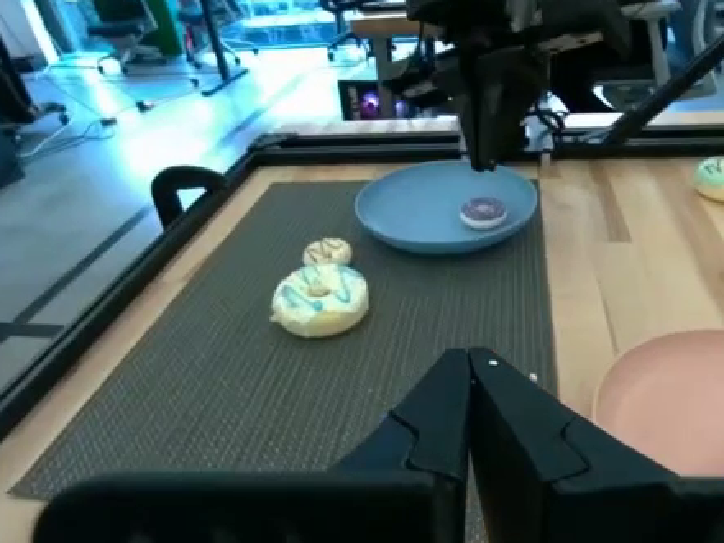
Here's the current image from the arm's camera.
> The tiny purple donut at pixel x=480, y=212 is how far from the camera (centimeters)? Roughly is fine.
about 59 centimeters
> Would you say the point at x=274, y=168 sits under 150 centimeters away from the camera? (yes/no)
yes
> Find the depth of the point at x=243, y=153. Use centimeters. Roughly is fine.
about 83 centimeters
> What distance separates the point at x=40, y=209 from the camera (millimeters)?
about 3181 millimeters
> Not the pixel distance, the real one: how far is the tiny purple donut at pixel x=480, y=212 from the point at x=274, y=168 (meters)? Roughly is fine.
about 0.36 meters
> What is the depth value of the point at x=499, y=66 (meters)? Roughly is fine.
about 0.36 meters
